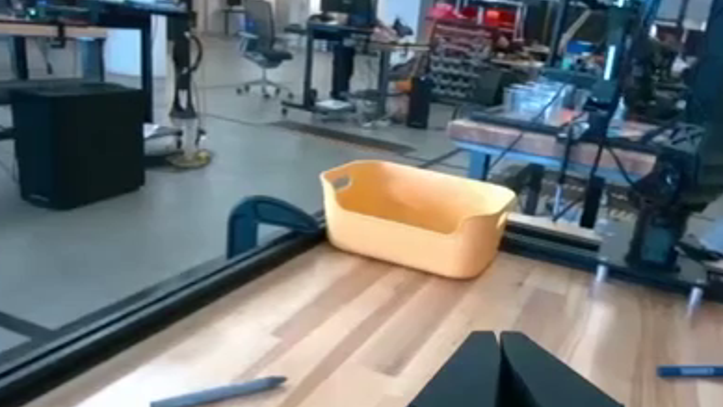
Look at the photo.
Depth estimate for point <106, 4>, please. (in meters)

That's 3.936 m.

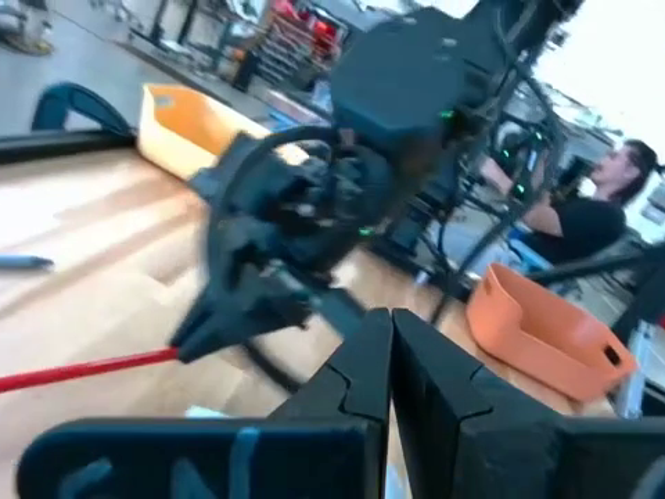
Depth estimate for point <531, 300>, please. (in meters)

That's 0.631 m.

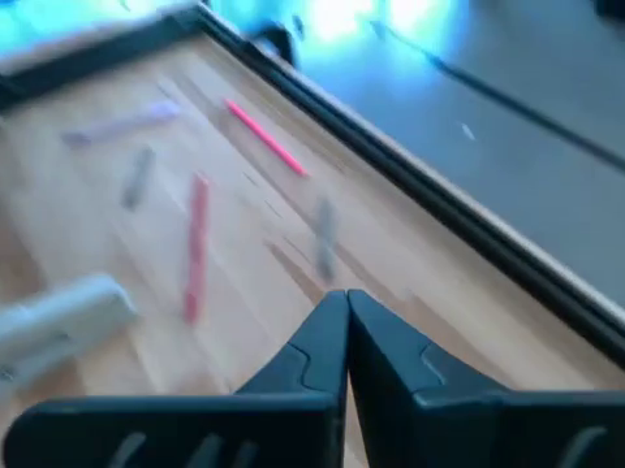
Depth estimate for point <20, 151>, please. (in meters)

That's 0.499 m.

